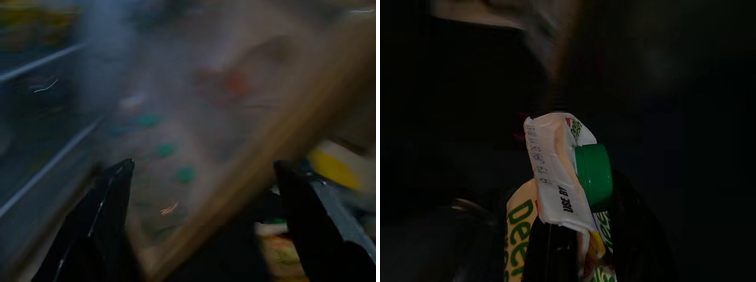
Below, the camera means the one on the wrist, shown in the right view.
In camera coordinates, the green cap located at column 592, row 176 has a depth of 8 cm.
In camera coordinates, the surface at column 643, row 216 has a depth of 7 cm.
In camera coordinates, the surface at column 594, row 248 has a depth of 7 cm.
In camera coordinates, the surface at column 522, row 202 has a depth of 11 cm.
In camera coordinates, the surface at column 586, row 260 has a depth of 8 cm.
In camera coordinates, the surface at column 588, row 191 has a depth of 8 cm.
